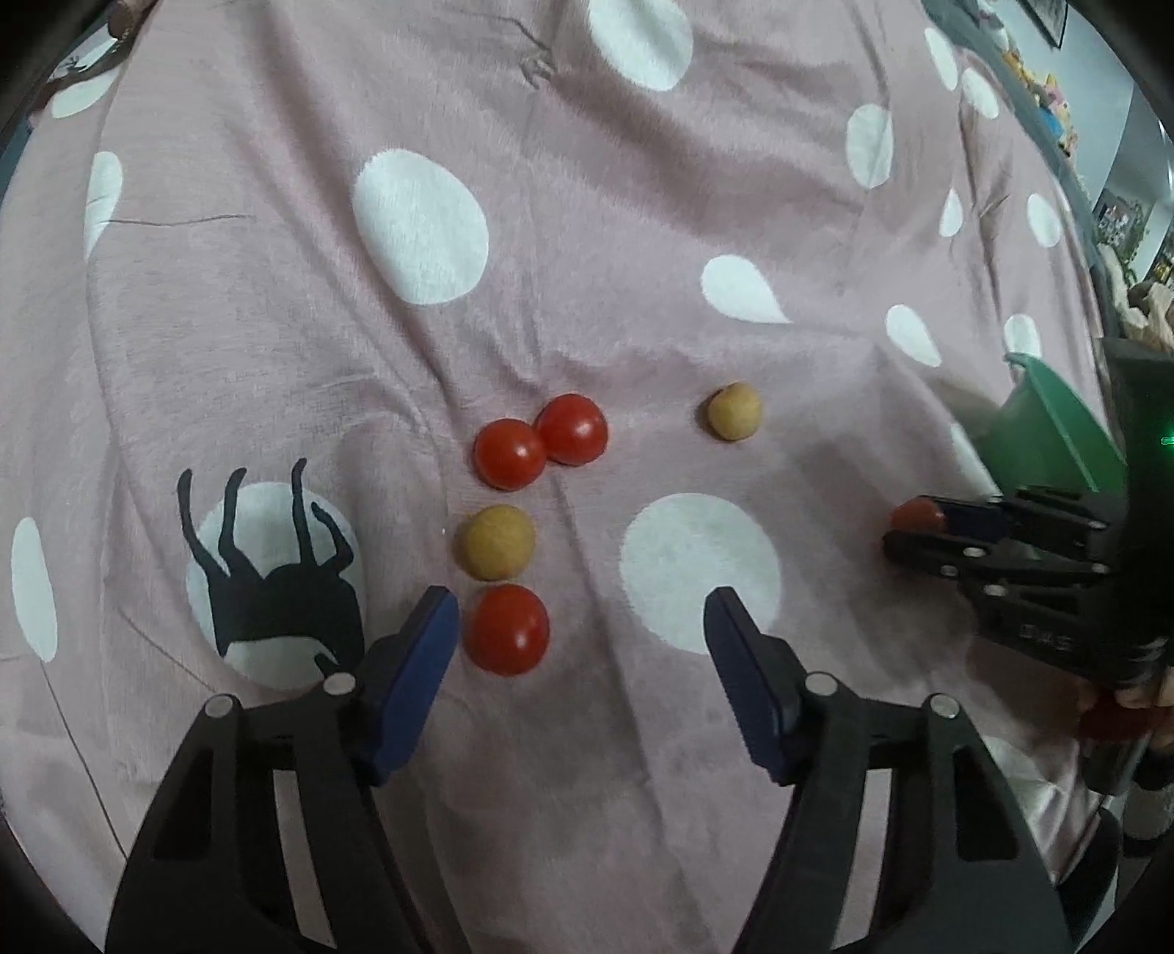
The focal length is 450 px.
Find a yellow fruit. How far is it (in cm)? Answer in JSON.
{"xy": [495, 542], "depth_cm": 15.0}
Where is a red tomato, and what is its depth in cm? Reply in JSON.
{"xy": [508, 630], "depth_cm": 13.2}
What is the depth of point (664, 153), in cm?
19.4
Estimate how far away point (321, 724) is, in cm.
6.2
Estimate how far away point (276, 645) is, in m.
0.116
